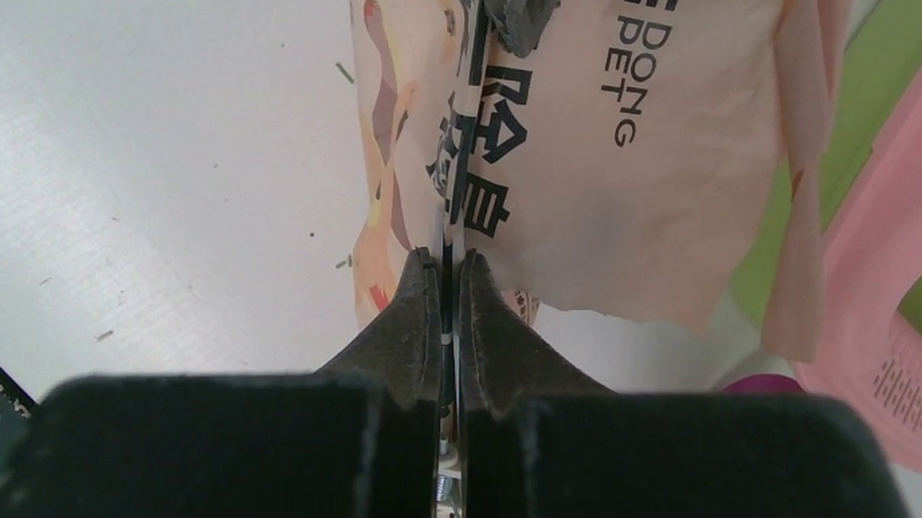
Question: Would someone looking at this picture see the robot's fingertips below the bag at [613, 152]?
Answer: Yes.

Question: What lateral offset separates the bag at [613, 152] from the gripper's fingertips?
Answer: For the bag at [613, 152]: 0.041 m right.

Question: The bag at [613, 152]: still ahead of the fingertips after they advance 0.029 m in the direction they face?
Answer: No.

